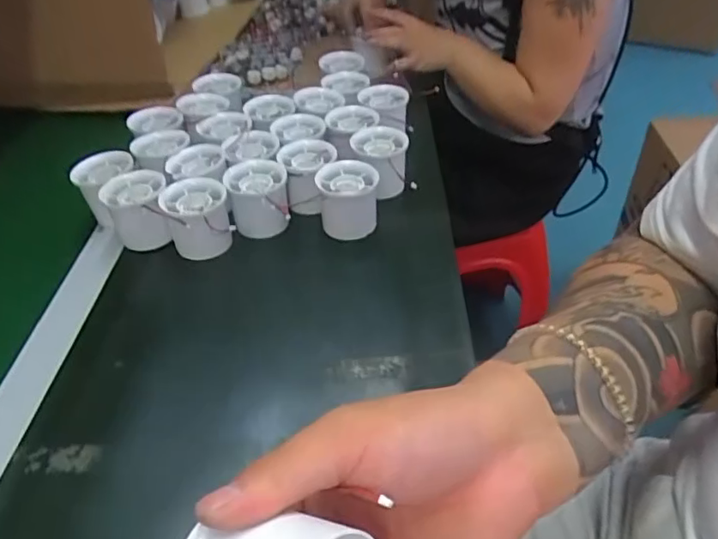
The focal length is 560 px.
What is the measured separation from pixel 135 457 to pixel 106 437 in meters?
0.029

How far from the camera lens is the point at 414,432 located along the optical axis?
213 millimetres

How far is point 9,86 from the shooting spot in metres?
0.755

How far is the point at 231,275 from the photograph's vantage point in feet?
1.548

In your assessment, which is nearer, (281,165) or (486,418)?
(486,418)

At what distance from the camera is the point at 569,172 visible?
0.917m

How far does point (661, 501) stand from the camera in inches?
14.14

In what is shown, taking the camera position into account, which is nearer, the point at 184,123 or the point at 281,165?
the point at 281,165

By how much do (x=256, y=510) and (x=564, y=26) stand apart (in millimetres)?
630

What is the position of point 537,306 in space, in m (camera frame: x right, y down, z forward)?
(0.356, 0.074, 1.119)

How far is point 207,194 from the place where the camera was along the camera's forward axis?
49.4 centimetres

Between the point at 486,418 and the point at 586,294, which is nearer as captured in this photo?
the point at 486,418

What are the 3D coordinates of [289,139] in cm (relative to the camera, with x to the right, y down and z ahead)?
(-7.1, -13.3, 57.4)

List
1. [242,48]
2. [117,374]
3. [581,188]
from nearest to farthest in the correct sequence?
1. [117,374]
2. [242,48]
3. [581,188]

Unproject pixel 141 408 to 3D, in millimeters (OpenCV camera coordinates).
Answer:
(-146, 93, 378)

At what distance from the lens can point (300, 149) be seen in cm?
55.8

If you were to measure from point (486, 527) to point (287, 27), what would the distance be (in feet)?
2.869

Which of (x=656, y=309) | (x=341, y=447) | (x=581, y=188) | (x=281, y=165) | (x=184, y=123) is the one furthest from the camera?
(x=581, y=188)

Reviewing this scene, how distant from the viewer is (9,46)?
696 millimetres

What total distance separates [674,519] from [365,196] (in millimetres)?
325

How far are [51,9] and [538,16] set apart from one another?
1.821 feet

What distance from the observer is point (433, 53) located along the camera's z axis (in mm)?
752

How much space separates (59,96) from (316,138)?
42.2cm
